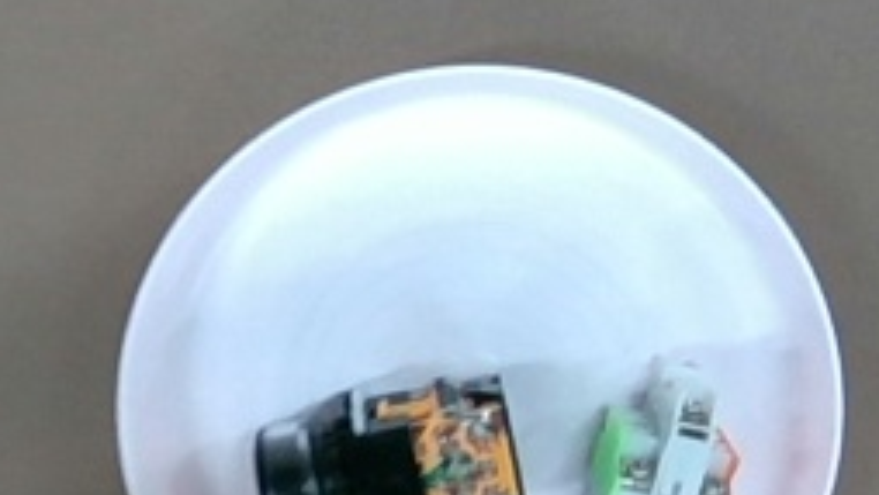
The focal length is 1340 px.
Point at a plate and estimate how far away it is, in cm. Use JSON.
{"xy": [517, 226], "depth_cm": 34.2}
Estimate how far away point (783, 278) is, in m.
0.332
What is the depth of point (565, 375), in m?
0.352
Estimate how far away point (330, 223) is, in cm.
34.6
